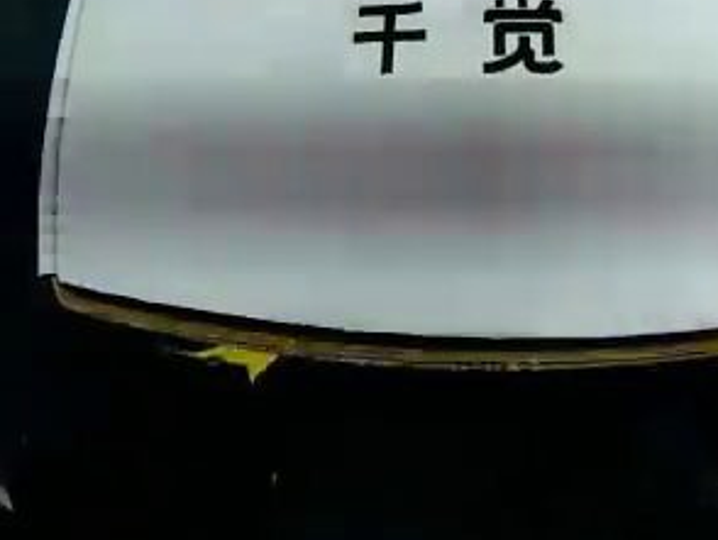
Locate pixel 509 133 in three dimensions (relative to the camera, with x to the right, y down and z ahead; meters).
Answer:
(0.025, -0.023, 0.081)

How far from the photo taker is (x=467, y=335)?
83 millimetres

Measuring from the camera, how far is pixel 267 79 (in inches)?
3.64

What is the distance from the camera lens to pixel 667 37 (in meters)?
0.071

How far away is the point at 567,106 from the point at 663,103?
0.056ft

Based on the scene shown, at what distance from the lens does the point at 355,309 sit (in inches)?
3.54

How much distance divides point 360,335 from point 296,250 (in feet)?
0.062

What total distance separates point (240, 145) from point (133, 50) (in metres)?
0.039

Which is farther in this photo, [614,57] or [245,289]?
[245,289]

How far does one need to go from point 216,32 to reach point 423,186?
5.4cm

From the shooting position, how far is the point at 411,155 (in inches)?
3.37

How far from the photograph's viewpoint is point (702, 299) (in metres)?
0.072

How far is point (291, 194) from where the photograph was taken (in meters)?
0.093

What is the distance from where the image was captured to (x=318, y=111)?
9.0 centimetres

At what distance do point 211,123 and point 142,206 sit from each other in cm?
2.3

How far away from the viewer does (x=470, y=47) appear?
8.2cm

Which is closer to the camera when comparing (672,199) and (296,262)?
(672,199)

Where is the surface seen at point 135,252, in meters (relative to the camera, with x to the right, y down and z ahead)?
(-0.048, -0.001, 0.103)

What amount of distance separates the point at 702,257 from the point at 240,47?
0.094 meters

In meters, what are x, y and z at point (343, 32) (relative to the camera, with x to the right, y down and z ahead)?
(-0.004, -0.043, 0.088)
